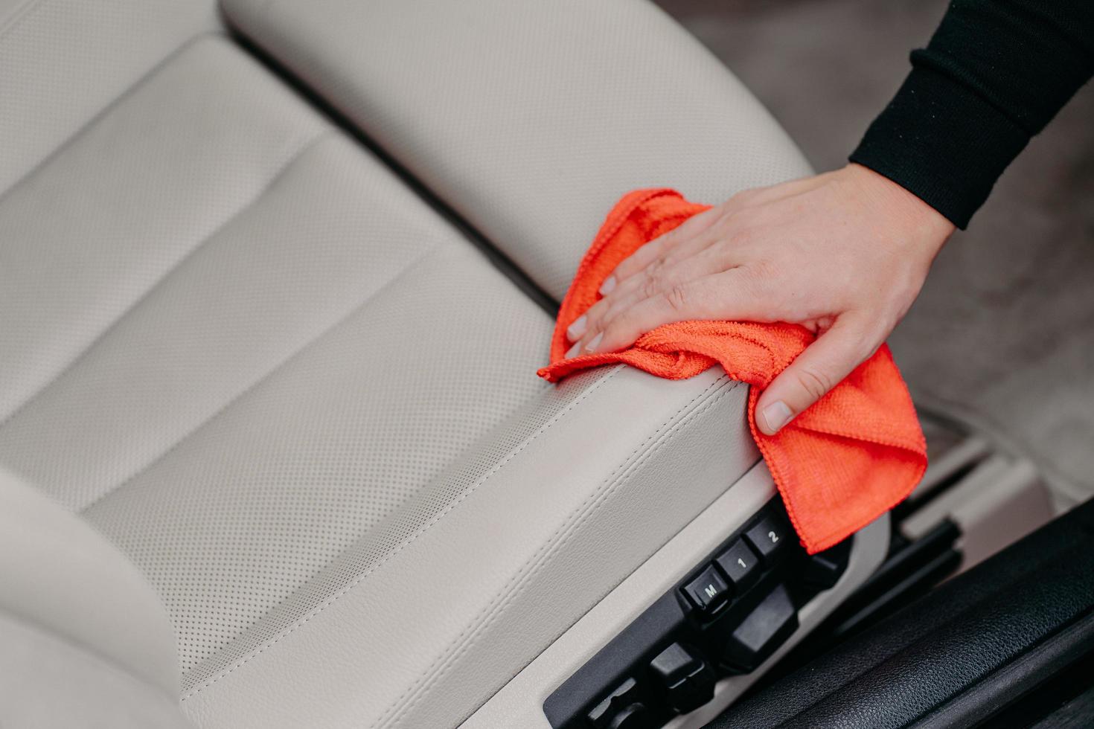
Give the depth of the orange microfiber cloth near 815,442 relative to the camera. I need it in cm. Approximately 65.6 cm
